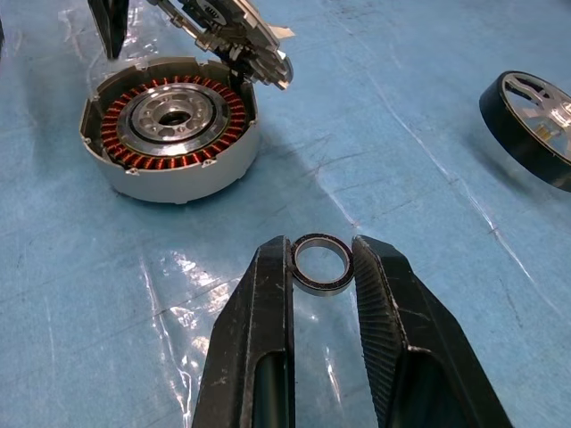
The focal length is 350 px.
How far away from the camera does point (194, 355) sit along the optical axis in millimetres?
144

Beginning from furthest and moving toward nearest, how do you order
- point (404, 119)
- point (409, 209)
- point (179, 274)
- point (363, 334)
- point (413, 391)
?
point (404, 119) → point (409, 209) → point (179, 274) → point (363, 334) → point (413, 391)

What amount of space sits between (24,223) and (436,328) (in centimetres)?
19.6

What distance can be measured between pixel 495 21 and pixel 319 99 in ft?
0.680

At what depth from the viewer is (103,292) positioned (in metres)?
0.158

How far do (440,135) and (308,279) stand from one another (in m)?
0.158

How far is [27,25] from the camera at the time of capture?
0.281 meters

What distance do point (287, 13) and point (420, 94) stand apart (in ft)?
0.474

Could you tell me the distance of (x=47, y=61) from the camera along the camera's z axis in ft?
0.836

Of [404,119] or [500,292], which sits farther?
[404,119]

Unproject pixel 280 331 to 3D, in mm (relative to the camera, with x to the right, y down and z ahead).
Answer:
(0, 21, 64)

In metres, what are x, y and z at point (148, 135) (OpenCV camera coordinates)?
(-0.066, -0.040, 0.176)

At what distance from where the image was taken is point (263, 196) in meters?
0.192

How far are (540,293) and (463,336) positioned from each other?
136 millimetres

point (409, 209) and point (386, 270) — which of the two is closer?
point (386, 270)

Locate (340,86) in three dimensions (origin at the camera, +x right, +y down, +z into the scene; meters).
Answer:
(0.043, -0.092, 0.251)

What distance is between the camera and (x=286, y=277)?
8.0cm

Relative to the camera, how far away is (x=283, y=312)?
0.068 metres

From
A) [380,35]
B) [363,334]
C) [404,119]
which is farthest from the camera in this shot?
[380,35]

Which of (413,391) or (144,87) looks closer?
(413,391)

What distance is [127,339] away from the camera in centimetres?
14.7

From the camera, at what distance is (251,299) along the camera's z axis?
72 mm

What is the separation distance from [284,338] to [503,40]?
348 millimetres
